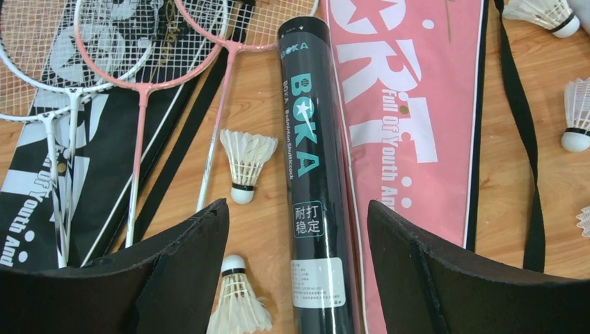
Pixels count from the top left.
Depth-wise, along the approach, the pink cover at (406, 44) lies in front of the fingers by 29.4 centimetres.
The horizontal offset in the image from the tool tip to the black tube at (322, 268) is 2.2 centimetres to the right.
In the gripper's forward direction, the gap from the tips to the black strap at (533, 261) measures 4.9 centimetres.
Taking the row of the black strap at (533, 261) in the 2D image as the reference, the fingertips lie above it.
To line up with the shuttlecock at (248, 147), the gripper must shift left.
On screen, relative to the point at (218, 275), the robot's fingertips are higher.
